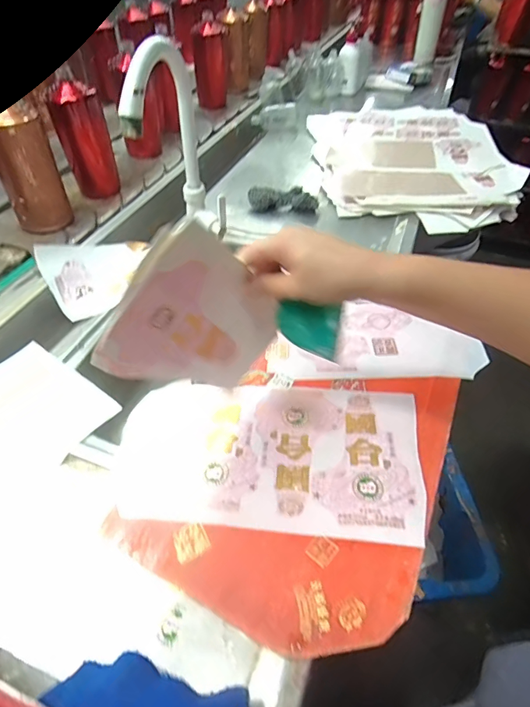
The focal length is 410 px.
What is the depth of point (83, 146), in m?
0.665
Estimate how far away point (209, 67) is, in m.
0.982
